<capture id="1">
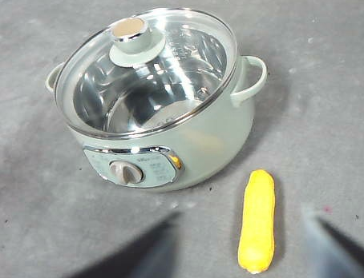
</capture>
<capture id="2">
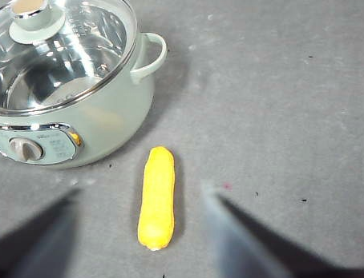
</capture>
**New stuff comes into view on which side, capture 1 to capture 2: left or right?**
right

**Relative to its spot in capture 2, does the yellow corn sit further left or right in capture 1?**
right

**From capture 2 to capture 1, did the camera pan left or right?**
left

